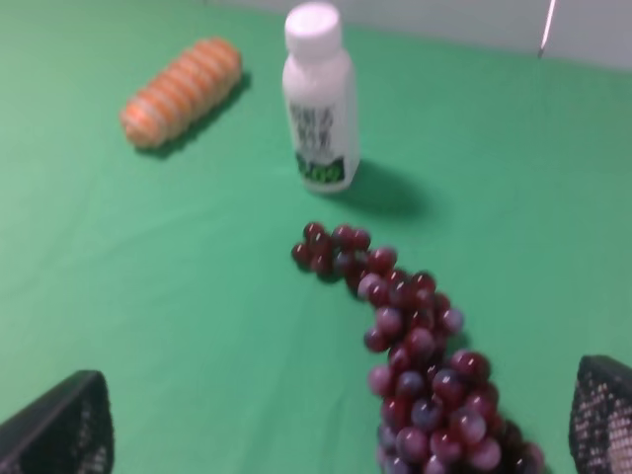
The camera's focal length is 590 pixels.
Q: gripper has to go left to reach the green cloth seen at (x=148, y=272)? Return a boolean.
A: True
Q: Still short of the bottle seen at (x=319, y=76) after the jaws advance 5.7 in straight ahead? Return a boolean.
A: True
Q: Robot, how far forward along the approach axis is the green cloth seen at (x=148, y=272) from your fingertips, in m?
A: 0.342
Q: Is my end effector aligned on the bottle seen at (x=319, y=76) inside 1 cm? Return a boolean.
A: False
